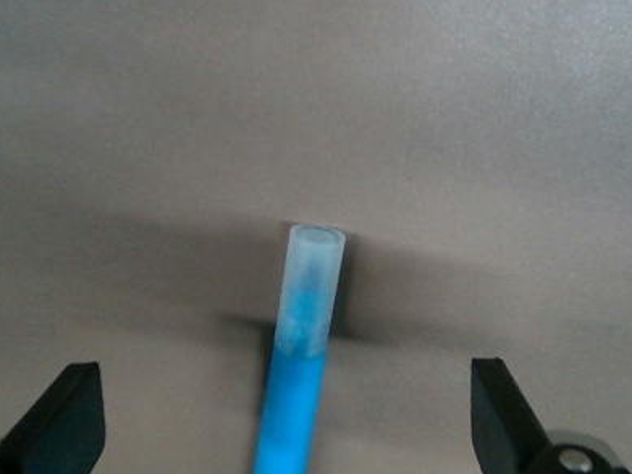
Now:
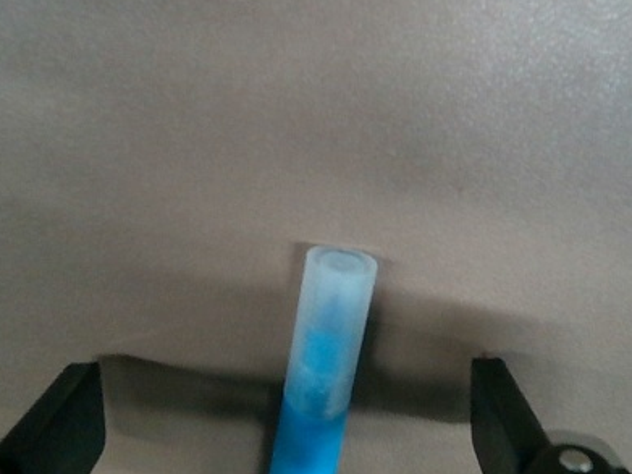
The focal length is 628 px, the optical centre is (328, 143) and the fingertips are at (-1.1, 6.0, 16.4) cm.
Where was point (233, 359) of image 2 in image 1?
[226, 301]
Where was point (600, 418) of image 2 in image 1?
[529, 362]
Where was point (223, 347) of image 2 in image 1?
[217, 291]
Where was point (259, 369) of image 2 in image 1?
[249, 308]
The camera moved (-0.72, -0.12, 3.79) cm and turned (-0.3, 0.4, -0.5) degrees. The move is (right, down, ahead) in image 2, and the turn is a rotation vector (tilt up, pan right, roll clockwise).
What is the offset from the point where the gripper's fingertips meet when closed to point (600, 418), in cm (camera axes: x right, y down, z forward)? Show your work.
Same point in image 1: (529, 362)
Lens distortion: small
Without the rotation = (529, 362) rotated by (0.3, -0.4, 0.5) degrees = (522, 360)
Parallax in x = 522 − 600 = -78 px
Pixels from centre = 522 − 328 = 194 px
Depth = (focal length × move right − pixels from centre × move ahead) / parallax = (628 × (-0.72) − 194 × 3.79) / (-78) = (-452.16 − 735.26) / (-78) = -1187.42 / (-78) = 15.2 cm
Right of the camera = (x − centre x) × depth / focal length = (600 − 328) × 15.2 / 628 = 6.6 cm
Down from the camera = (y − centre y) × depth / focal length = (418 − 143) × 15.2 / 628 = 6.7 cm
From the fingertips = (right, down, depth) − fingertips = (6.6, 6.7, 15.2) − (-1.1, 6.0, 16.4) = (7.7, 0.7, -1.2) cm
Would closing now pinch that exact spot? no
